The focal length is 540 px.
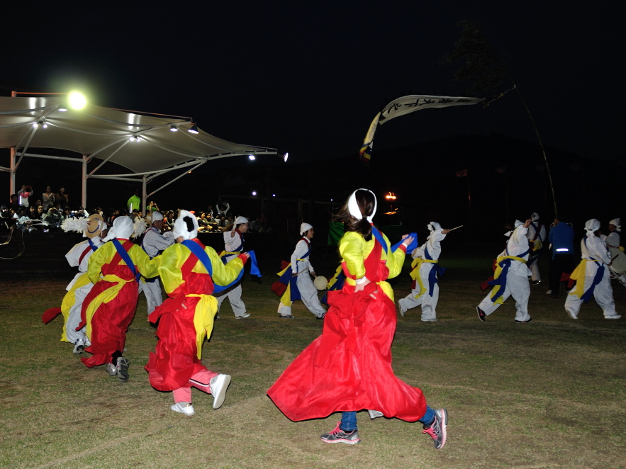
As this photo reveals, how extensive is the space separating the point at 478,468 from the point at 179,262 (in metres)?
2.62

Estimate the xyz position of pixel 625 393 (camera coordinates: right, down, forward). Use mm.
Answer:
(2764, 1408, 4814)

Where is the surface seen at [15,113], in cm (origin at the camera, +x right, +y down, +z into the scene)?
(-709, -288, 1274)

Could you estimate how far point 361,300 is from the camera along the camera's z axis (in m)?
3.63

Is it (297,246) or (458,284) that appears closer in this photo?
(297,246)

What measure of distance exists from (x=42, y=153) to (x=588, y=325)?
70.0 ft

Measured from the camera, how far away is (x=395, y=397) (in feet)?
11.4

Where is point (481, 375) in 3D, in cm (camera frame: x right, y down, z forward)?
(168, 141, 542)

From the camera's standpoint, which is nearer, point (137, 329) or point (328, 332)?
point (328, 332)

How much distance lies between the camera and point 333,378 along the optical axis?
358 cm

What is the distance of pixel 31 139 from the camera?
1536cm

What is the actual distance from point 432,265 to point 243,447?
5406mm

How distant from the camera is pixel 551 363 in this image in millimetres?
5850

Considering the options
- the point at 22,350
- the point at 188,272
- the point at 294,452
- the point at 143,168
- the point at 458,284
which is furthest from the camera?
the point at 143,168

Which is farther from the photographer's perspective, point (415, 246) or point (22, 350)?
point (22, 350)

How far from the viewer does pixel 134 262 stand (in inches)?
202

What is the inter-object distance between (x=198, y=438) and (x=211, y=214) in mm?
17967

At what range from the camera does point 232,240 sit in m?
8.81

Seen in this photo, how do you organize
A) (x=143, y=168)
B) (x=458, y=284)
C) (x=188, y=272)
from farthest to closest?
1. (x=143, y=168)
2. (x=458, y=284)
3. (x=188, y=272)

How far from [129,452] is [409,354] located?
3.62 meters

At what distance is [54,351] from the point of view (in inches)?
244

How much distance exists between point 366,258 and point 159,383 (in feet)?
6.45

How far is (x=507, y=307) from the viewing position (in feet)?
32.6
